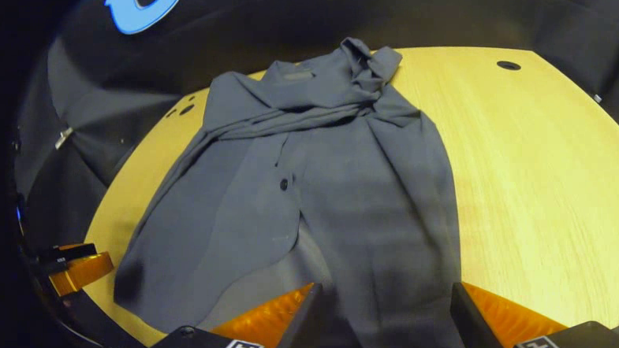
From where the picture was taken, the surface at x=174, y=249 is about 294 millimetres away.
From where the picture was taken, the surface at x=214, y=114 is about 481 millimetres away.
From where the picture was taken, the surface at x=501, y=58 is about 409 millimetres away.
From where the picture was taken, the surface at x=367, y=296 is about 180 millimetres away.
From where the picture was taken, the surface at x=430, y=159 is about 247 millimetres away.
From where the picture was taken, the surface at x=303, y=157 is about 333 millimetres away.
